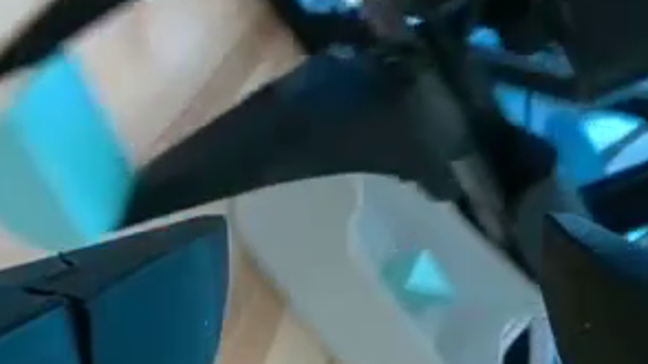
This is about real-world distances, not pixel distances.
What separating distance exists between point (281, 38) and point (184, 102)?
0.414 ft

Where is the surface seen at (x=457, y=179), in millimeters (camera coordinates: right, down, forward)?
(31, -1, 165)

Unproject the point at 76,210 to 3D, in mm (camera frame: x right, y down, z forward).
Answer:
(-51, 6, 146)

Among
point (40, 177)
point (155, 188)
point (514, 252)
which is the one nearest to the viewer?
point (40, 177)

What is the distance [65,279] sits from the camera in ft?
0.24

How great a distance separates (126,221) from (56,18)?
0.05 metres

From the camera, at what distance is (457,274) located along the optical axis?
1.549 ft

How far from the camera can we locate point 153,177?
169mm

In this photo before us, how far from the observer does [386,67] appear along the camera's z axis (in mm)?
176

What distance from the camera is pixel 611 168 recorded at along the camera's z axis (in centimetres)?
51.1

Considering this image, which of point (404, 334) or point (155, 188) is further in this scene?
point (404, 334)

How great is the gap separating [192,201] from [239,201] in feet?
0.63

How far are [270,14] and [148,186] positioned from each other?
0.33 metres

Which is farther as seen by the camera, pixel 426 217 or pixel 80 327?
pixel 426 217

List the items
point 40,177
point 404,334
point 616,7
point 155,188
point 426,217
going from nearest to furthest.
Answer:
1. point 616,7
2. point 40,177
3. point 155,188
4. point 404,334
5. point 426,217

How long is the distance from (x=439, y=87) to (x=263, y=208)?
20.0 centimetres

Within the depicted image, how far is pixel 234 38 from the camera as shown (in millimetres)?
429

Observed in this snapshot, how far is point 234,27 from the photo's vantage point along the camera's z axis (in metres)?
0.43

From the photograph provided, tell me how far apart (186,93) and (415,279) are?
179mm

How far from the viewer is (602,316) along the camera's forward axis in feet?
0.29

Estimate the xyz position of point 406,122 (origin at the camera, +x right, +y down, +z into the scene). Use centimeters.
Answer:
(1.8, -1.4, 16.0)

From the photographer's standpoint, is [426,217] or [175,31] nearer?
[175,31]

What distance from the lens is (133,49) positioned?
1.157 ft
